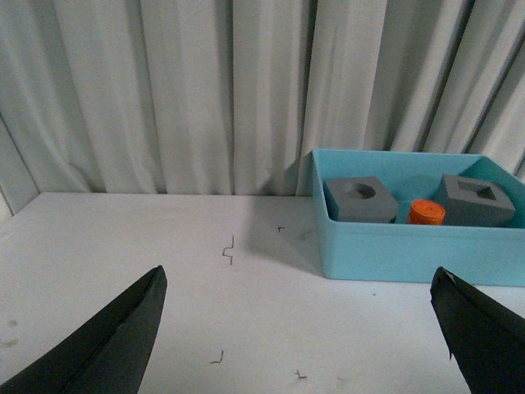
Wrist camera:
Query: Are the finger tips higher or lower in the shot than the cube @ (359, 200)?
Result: In the shot, the finger tips appear lower than the cube @ (359, 200).
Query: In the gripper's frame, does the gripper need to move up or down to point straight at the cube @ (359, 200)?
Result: It's down in the gripper's frame.
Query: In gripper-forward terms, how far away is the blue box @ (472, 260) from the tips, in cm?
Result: I'd say 25.4 centimeters.
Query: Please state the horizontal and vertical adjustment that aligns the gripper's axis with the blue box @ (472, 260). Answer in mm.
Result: Shift 270 millimeters right and 212 millimeters down.
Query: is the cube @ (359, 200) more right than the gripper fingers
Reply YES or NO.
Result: YES
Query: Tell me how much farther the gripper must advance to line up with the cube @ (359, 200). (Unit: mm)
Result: Close to 344 millimeters.
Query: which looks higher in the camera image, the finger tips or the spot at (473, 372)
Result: In the camera image, the finger tips appear higher than the spot at (473, 372).
